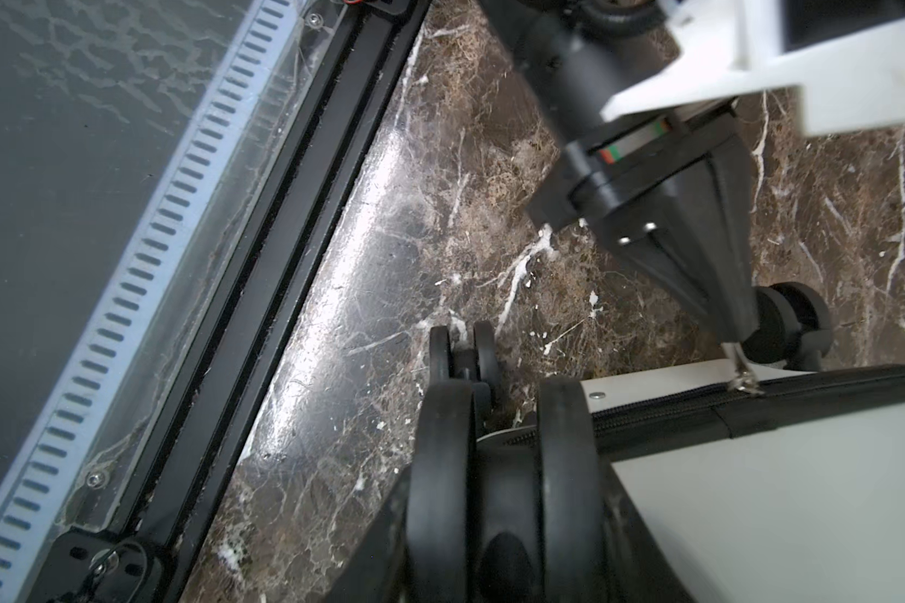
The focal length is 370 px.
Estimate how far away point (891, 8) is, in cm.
7.4
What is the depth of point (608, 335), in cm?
31.2
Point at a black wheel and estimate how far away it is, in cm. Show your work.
Location: (435, 519)
Opposite edges: (409, 490), (467, 492)
Span in pixels = sqrt((467 - 409)**2 + (492 - 490)**2) = 58 px
Physical span ~ 1.1 cm
Depth = focal length * physical span / span in pixels = 370 * 1.1 / 58 = 7.0 cm
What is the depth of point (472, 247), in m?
0.306
